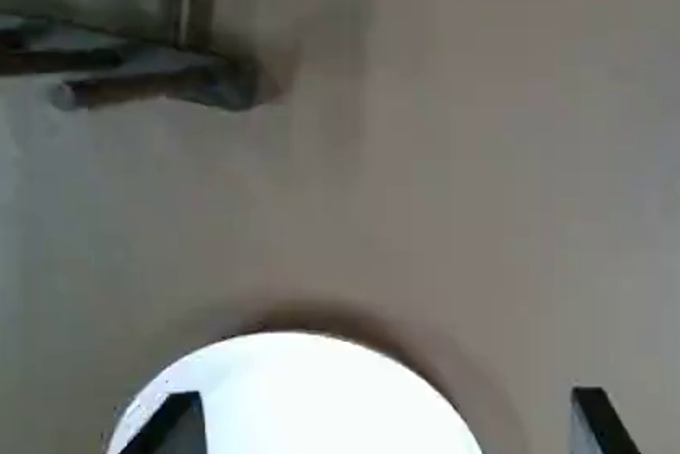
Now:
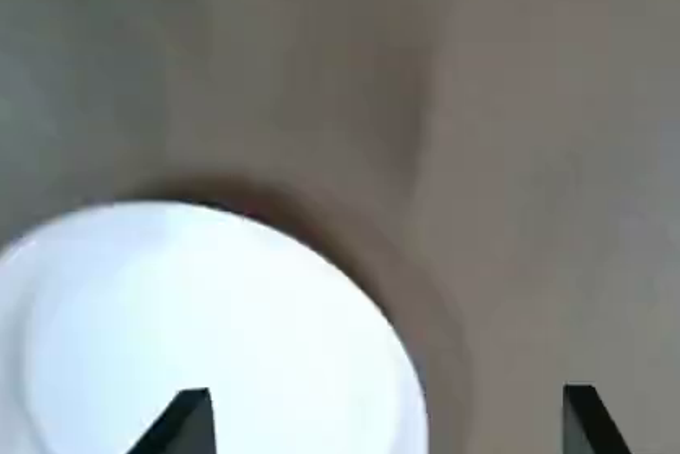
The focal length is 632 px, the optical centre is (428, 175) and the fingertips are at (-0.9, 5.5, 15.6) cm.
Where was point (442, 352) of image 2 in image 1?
[504, 438]
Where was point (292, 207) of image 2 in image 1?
[378, 326]
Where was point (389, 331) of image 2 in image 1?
[461, 422]
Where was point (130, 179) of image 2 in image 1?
[246, 312]
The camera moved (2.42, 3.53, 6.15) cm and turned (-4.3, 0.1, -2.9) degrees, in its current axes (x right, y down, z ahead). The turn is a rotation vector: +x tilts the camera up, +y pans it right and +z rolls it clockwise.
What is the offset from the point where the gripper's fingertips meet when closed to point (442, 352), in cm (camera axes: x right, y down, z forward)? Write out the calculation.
Match in image 1: (504, 438)
Lens distortion: small
Without the rotation = (504, 438) rotated by (4.3, -0.1, 2.9) degrees = (489, 387)
Shift in x = 489 - 442 = 47 px
Pixels from centre = 489 - 428 = 61 px
Depth = (focal length * move right - pixels from centre * move ahead) / shift = (632 * 2.42 - 61 * 6.15) / 47 = (1529.44 - 375.15) / 47 = 1154.29 / 47 = 24.6 cm
Right of the camera = (x - centre x) * depth / focal length = (442 - 428) * 24.6 / 632 = 0.5 cm
Down from the camera = (y - centre y) * depth / focal length = (352 - 175) * 24.6 / 632 = 6.9 cm
From the fingertips = (right, down, depth) - fingertips = (0.5, 6.9, 24.6) - (-0.9, 5.5, 15.6) = (1.4, 1.4, 9.0) cm
Between the fingers? no
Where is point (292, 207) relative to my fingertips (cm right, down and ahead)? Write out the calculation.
Match in image 1: (378, 326)
Lens distortion: small
Without the rotation = (378, 326) rotated by (4.3, -0.1, 2.9) degrees = (371, 274)
Shift in x = 371 - 292 = 79 px
Pixels from centre = 371 - 428 = -57 px
Depth = (focal length * move right - pixels from centre * move ahead) / shift = (632 * 2.42 - (-57) * 6.15) / 79 = (1529.44 - (-350.55)) / 79 = 1879.99 / 79 = 23.8 cm
Right of the camera = (x - centre x) * depth / focal length = (292 - 428) * 23.8 / 632 = -5.1 cm
Down from the camera = (y - centre y) * depth / focal length = (207 - 175) * 23.8 / 632 = 1.2 cm
From the fingertips = (right, down, depth) - fingertips = (-5.1, 1.2, 23.8) - (-0.9, 5.5, 15.6) = (-4.2, -4.3, 8.2) cm
Between the fingers? no
